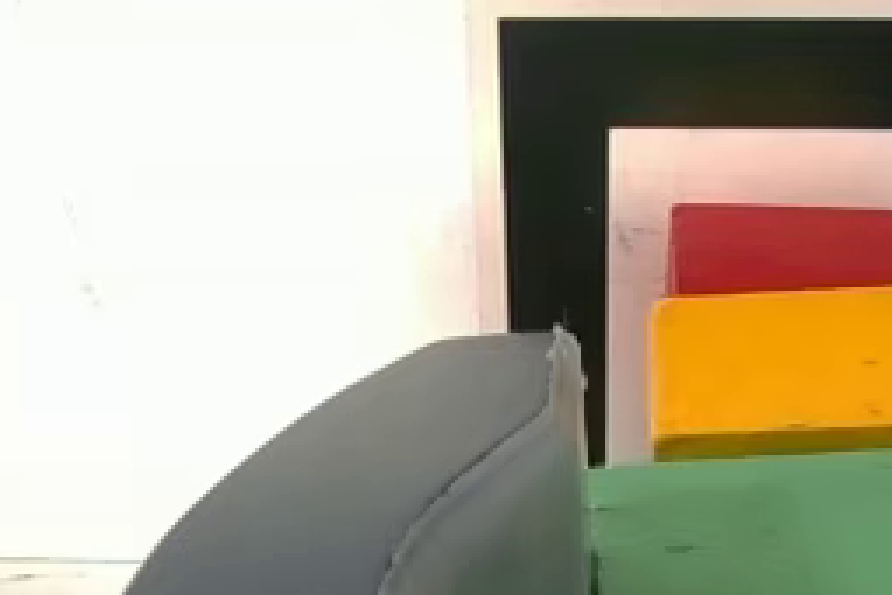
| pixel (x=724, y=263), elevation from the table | 2.4 centimetres. |
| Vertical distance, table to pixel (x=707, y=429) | 7.9 centimetres. |
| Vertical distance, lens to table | 22.5 centimetres. |
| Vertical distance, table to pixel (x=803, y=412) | 7.7 centimetres. |
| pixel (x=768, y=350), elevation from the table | 6.0 centimetres. |
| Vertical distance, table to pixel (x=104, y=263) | 0.0 centimetres. |
